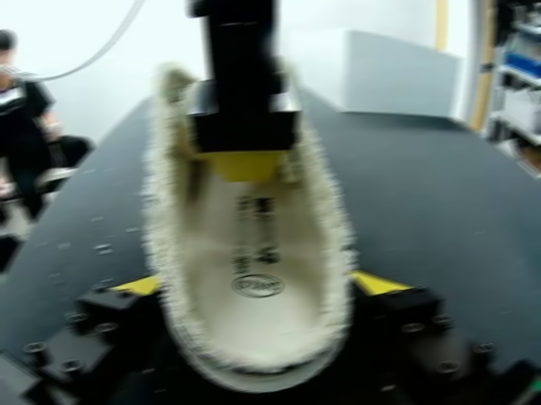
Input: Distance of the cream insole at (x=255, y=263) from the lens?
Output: The cream insole at (x=255, y=263) sits about 10.6 cm away.
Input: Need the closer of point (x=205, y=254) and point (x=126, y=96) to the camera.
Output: That's point (x=205, y=254).
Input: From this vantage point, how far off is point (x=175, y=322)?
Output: Close to 7.2 cm.
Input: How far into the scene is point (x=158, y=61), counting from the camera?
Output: The camera is 119.7 cm from point (x=158, y=61).
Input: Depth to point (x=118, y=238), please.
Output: Approximately 14.8 cm.
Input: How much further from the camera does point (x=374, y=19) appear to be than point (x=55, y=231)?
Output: I'd say 108.3 cm.
